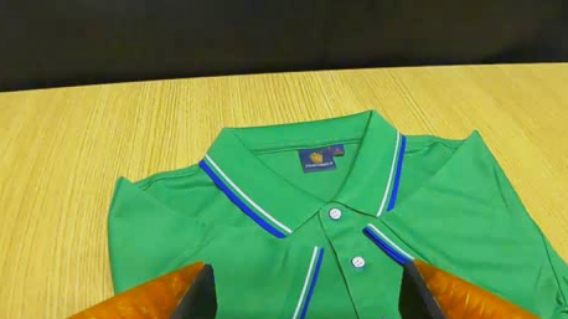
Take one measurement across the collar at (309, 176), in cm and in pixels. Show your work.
Real size ≈ 14.1 cm
Opposite edges: (220, 187), (401, 165)
Apparent size = √((401 − 220)² + (187 − 165)²) = 182 px
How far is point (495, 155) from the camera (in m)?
0.338
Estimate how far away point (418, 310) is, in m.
0.118
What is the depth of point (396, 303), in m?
0.205
